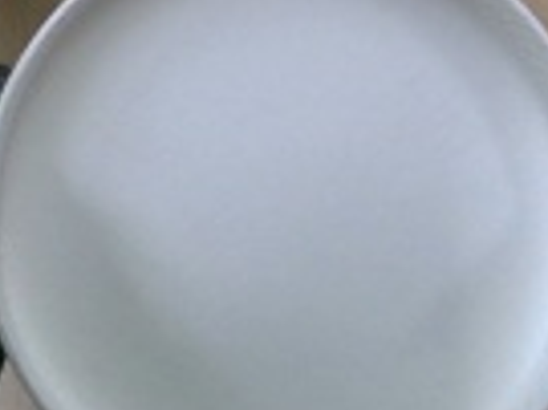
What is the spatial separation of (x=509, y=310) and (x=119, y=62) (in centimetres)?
4.1

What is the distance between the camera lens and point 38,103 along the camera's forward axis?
7.7cm

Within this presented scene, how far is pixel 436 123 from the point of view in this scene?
0.261ft

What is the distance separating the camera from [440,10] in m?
0.078

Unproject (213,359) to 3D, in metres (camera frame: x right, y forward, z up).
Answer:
(-0.006, 0.080, -0.013)

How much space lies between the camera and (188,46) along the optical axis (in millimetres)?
78

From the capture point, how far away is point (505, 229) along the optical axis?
8.1 centimetres

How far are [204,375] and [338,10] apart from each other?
0.113 feet

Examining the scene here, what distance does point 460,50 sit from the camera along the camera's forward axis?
3.11 inches

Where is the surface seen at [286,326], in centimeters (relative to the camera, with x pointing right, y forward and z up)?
(0.1, 8.0, -1.0)

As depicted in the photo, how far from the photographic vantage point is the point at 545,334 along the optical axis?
81 mm

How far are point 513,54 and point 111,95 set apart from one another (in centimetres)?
3.6

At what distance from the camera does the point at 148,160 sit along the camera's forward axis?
0.079 metres

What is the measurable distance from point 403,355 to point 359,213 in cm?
1.3

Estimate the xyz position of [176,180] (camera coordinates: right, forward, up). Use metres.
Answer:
(-0.009, 0.079, 0.002)

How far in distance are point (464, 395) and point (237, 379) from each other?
0.065 ft

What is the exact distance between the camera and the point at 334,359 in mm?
80
